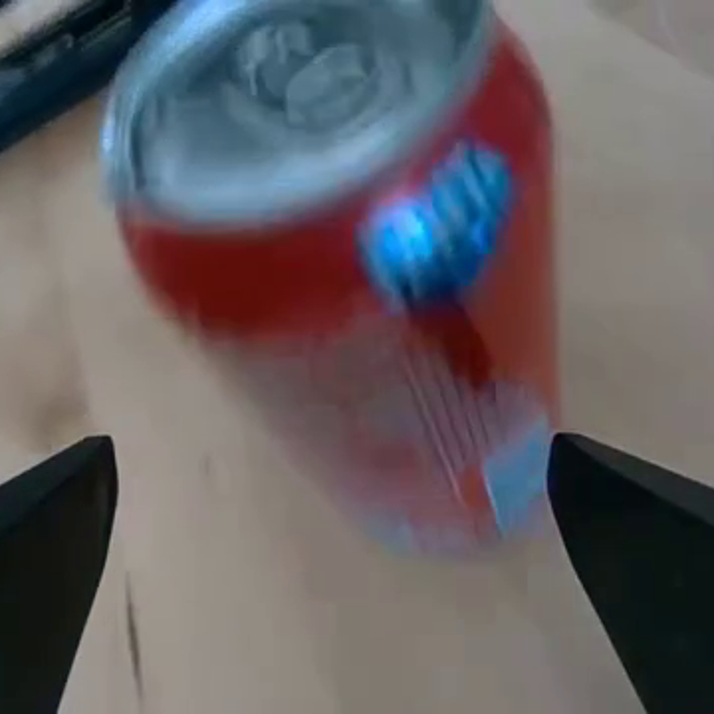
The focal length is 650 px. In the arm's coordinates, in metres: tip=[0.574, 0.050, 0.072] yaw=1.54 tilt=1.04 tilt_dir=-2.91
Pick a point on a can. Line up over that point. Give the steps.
Can: at (334, 258)
Spot straight below the gripper: (431, 580)
Error right in the picture ≈ 0.013 m (measured parallel to the ground, though from here the point appears left of the landing spot)
Error up in the picture ≈ 0.010 m
Picture right, in the arm's axes = (cos(yaw), sin(yaw)) = (cos(1.54), sin(1.54)) = (0.031, 1.000)
Picture up, in the arm's axes = (-sin(yaw), cos(yaw)) = (-1.000, 0.031)
Move = error right × picture right + error up × picture up = 0.013 × (0.031, 1.000) + 0.010 × (-1.000, 0.031) = (-0.010, 0.013) m
Target = tip + move = (0.574, 0.050) + (-0.010, 0.013) = (0.564, 0.063) m
Length of the move = √((-0.010)² + 0.013²) = 0.016 m
Already lined up (within 0.02 m)? 0.016 < 0.02, so yes
